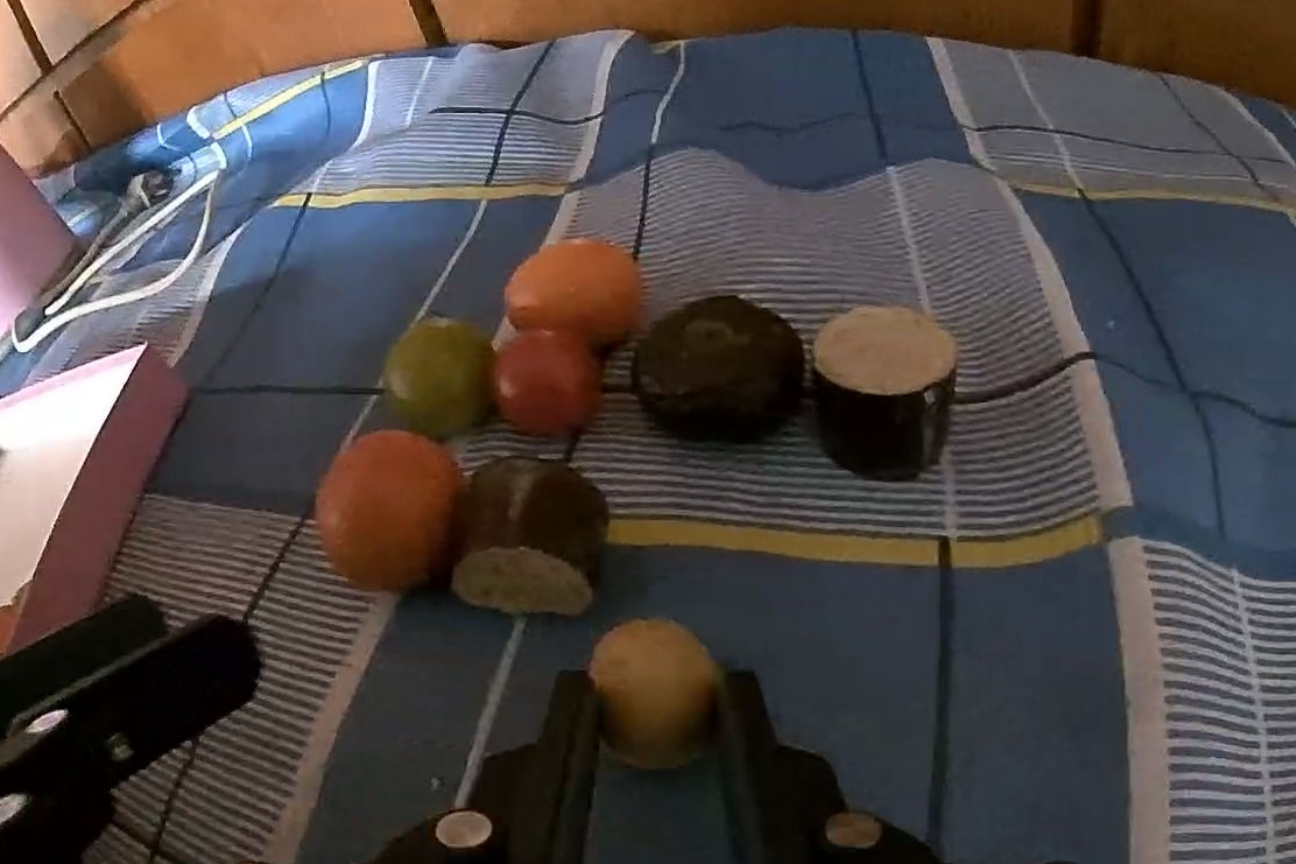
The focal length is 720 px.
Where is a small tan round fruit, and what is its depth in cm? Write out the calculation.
Position in the image: (654, 686)
Opposite edges: (642, 619), (679, 766)
Span in pixels = sqrt((679 - 642)^2 + (766 - 619)^2) = 152 px
Real span: about 2.6 cm
Depth = focal length * real span / span in pixels = 720 * 2.6 / 152 = 12.3 cm
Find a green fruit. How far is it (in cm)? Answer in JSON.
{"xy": [441, 377], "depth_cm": 18.3}
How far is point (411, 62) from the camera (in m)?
0.351
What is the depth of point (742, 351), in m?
0.168
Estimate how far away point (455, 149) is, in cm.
28.0
